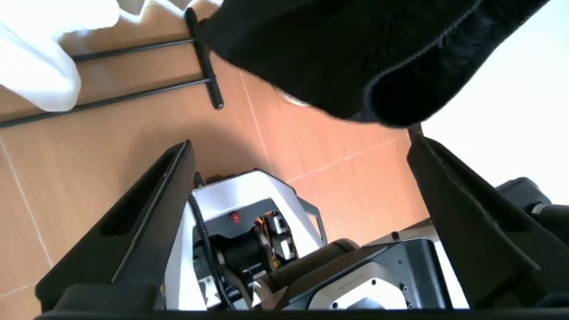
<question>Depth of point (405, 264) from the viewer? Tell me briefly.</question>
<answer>Estimated at 42 centimeters.</answer>
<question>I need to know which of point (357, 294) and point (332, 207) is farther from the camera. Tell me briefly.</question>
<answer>Point (332, 207), I'd say.</answer>
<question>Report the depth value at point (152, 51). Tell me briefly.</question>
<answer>I'd say 112 centimeters.</answer>
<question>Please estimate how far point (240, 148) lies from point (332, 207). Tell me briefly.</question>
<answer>Best guess: 53 centimeters.</answer>
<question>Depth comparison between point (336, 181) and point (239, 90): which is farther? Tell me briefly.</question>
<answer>point (336, 181)</answer>
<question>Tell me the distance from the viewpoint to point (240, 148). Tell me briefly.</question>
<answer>The camera is 122 centimeters from point (240, 148).</answer>
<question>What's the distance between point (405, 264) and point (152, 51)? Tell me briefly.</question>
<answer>115 centimeters</answer>
